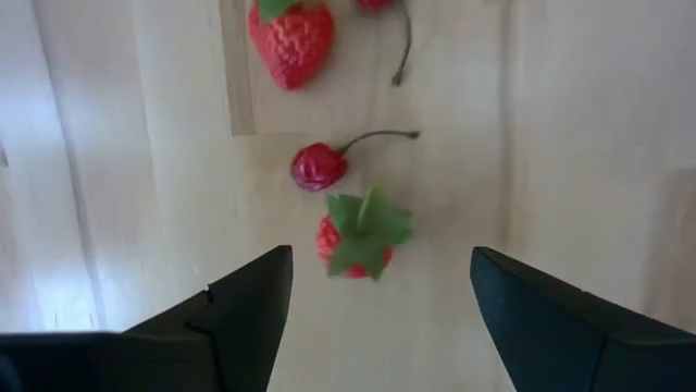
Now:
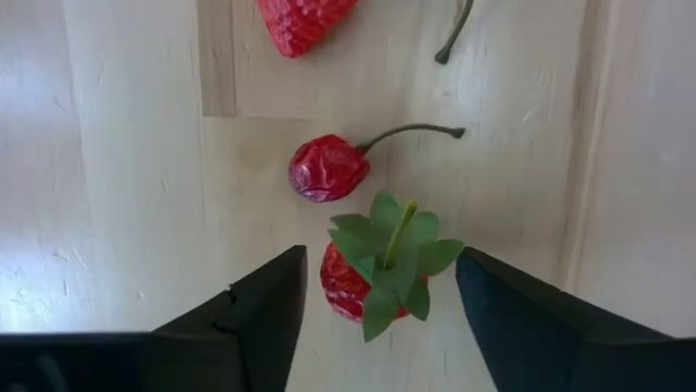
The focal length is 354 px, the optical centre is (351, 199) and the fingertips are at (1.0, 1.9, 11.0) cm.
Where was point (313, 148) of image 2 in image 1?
[305, 153]
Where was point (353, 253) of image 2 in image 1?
[338, 223]
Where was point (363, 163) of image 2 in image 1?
[342, 161]
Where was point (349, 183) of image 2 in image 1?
[332, 176]
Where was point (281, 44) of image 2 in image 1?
[280, 83]
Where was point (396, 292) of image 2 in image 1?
[368, 251]
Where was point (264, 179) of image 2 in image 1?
[276, 179]
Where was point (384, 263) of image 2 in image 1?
[358, 229]
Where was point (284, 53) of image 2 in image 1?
[283, 89]
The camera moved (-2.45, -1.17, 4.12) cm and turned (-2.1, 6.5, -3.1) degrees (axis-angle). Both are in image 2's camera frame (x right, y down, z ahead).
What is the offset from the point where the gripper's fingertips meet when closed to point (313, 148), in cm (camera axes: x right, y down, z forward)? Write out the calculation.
In image 1: (305, 153)
Lens distortion: small
With the camera's turn undone = (305, 153) rotated by (2.1, -6.5, 3.1) degrees = (266, 135)
Parallax in x = 266 - 313 = -47 px
Pixels from centre = 266 - 351 = -85 px
Depth = (focal length · move right - pixels from centre · move ahead) / parallax = (354 · (-2.45) - (-85) · 4.12) / (-47) = (-867.3 - (-350.2)) / (-47) = -517.1 / (-47) = 11.0 cm
Right of the camera = (x - centre x) · depth / focal length = (313 - 351) · 11.0 / 354 = -1.2 cm
Down from the camera = (y - centre y) · depth / focal length = (148 - 199) · 11.0 / 354 = -1.6 cm
From the fingertips = (right, down, depth) - fingertips = (-1.2, -1.6, 11.0) - (1.0, 1.9, 11.0) = (-2.2, -3.5, 0.0) cm
If I closed now, would that point be between the fingertips? no
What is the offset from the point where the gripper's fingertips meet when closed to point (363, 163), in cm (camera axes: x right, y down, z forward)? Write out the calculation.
In image 1: (342, 161)
Lens distortion: small
With the camera's turn undone = (342, 161) rotated by (2.1, -6.5, 3.1) degrees = (304, 146)
Parallax in x = 304 - 363 = -59 px
Pixels from centre = 304 - 351 = -47 px
Depth = (focal length · move right - pixels from centre · move ahead) / parallax = (354 · (-2.45) - (-47) · 4.12) / (-59) = (-867.3 - (-193.64)) / (-59) = -673.66 / (-59) = 11.4 cm
Right of the camera = (x - centre x) · depth / focal length = (363 - 351) · 11.4 / 354 = 0.4 cm
Down from the camera = (y - centre y) · depth / focal length = (163 - 199) · 11.4 / 354 = -1.2 cm
From the fingertips = (right, down, depth) - fingertips = (0.4, -1.2, 11.4) - (1.0, 1.9, 11.0) = (-0.6, -3.1, 0.4) cm
If I closed now, would that point be between the fingertips? no
